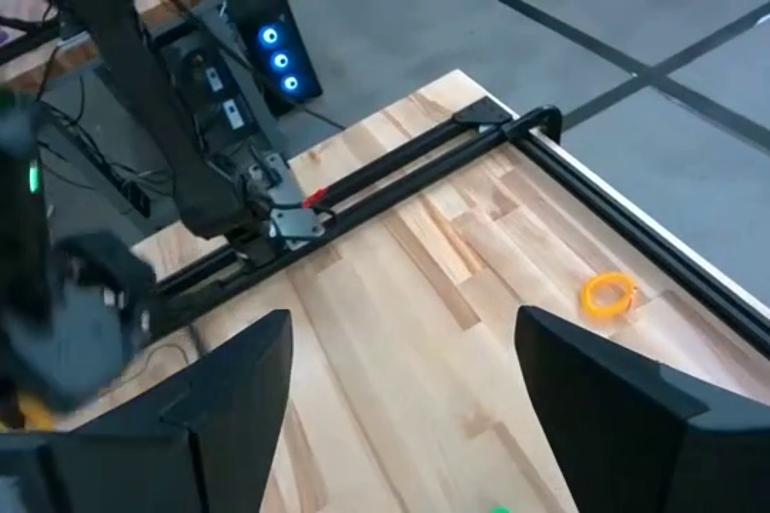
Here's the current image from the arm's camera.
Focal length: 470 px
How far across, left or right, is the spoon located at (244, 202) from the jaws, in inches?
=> not in frame
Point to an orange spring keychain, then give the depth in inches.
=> (609, 297), 18.5in
